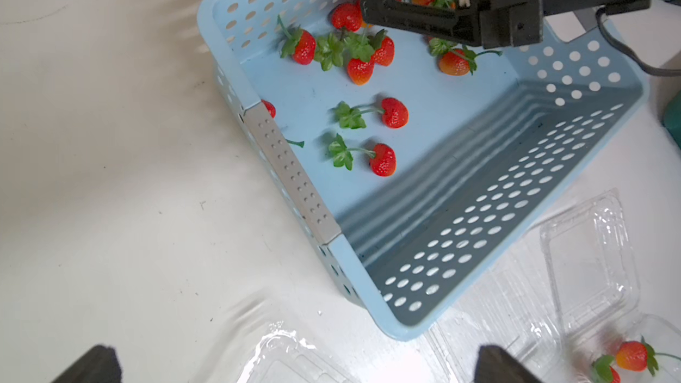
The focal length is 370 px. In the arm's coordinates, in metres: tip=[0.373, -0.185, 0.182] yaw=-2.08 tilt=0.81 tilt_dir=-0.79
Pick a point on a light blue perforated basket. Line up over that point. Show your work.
Light blue perforated basket: pixel (503, 133)
Where the gripper would land: (230, 311)
Offset right in the image: about 0.245 m
Offset up in the image: about 0.140 m
Image right, in the arm's axes = (cos(yaw), sin(yaw)) = (cos(-2.08), sin(-2.08)) = (-0.487, -0.873)
Image up, in the arm's axes = (-sin(yaw), cos(yaw)) = (0.873, -0.487)
Move = offset right * image right + offset up * image up = 0.245 * (-0.487, -0.873) + 0.140 * (0.873, -0.487) = (0.003, -0.282) m
Goal = tip + move = (0.373, -0.185) + (0.003, -0.282) = (0.376, -0.467) m
Length of the move = sqrt(0.003^2 + (-0.282)^2) = 0.282 m
Lined up before the move (within 0.02 m)? 0.282 >= 0.02, so no
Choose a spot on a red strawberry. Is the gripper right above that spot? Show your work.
Red strawberry: pixel (359, 69)
Where the gripper would land: (230, 311)
Offset right in the image: about 0.095 m
Offset up in the image: about 0.175 m
Image right, in the arm's axes = (cos(yaw), sin(yaw)) = (cos(-2.08), sin(-2.08)) = (-0.487, -0.873)
Image up, in the arm's axes = (-sin(yaw), cos(yaw)) = (0.873, -0.487)
Move = offset right * image right + offset up * image up = 0.095 * (-0.487, -0.873) + 0.175 * (0.873, -0.487) = (0.107, -0.168) m
Goal = tip + move = (0.373, -0.185) + (0.107, -0.168) = (0.480, -0.353) m
Length of the move = sqrt(0.107^2 + (-0.168)^2) = 0.199 m
Lined up (within 0.02 m)? 0.199 >= 0.02, so no
